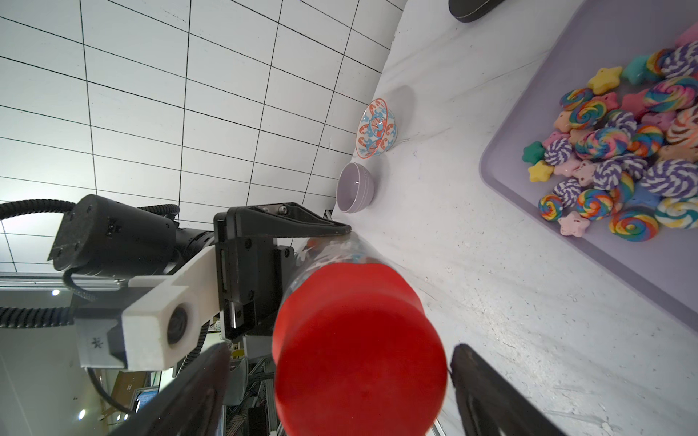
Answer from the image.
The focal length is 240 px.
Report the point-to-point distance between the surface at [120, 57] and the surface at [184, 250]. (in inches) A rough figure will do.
20
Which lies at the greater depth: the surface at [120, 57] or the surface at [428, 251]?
surface at [120, 57]
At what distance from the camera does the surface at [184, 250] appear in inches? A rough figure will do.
9
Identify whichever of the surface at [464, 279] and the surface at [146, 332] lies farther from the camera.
surface at [464, 279]
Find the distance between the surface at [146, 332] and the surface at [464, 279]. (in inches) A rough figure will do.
14
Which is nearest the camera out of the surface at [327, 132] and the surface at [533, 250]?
surface at [533, 250]
